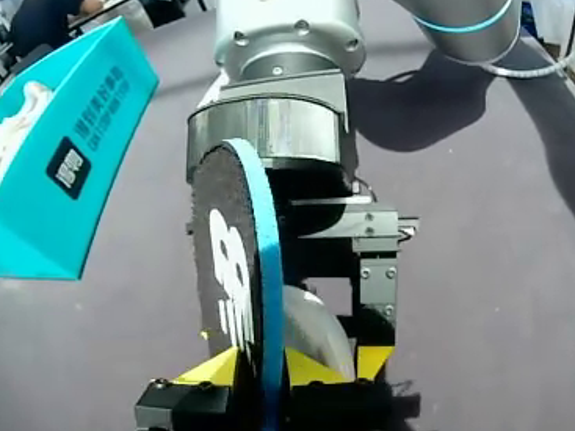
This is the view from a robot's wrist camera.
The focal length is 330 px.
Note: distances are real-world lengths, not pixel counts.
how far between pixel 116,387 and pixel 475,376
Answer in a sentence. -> Taking depth into account, pixel 116,387 and pixel 475,376 are 291 mm apart.
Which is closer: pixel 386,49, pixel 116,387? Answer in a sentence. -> Checking pixel 386,49 against pixel 116,387, the one with less depth is pixel 116,387.
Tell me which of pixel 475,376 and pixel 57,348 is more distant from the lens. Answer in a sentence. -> Checking pixel 475,376 against pixel 57,348, the farther from the camera turns out to be pixel 57,348.
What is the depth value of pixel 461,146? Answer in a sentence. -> The distance between the camera and pixel 461,146 comes out to 296 mm.
